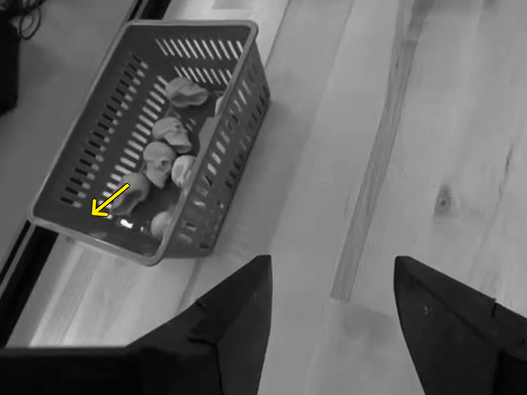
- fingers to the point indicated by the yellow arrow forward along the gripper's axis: 14 cm
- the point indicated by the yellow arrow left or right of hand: left
